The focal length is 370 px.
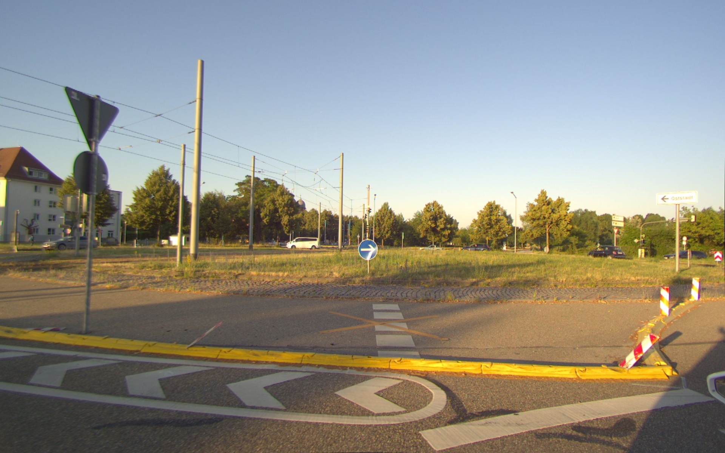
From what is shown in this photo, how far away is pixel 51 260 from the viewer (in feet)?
52.0

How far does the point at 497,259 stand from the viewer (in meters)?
15.8

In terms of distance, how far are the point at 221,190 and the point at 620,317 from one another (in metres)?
80.0

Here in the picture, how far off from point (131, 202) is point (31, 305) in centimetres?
5792

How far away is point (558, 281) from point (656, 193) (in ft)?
27.9

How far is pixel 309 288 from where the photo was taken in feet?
28.4

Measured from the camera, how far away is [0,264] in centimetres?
1395

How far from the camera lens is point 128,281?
9.33m

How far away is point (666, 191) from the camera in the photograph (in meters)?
15.1

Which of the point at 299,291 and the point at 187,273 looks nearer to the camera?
the point at 299,291

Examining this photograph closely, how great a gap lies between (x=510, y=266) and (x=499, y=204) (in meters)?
66.0

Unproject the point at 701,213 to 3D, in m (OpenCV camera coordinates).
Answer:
(52.49, -2.36, 58.09)

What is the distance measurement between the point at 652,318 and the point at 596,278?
4.93 m

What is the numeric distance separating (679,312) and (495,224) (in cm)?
6180

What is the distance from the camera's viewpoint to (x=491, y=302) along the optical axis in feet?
25.4

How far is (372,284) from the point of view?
936 cm

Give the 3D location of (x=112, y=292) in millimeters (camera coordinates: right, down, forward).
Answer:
(-5551, 1342, 8176)

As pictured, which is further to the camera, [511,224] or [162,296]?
[511,224]

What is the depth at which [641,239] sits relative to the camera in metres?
62.5

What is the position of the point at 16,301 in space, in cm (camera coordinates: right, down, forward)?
(-653, 130, 695)

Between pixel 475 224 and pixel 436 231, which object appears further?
pixel 436 231

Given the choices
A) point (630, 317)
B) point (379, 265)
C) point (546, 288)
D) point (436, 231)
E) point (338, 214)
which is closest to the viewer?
point (630, 317)

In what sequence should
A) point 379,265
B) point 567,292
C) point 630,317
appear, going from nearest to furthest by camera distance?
point 630,317, point 567,292, point 379,265
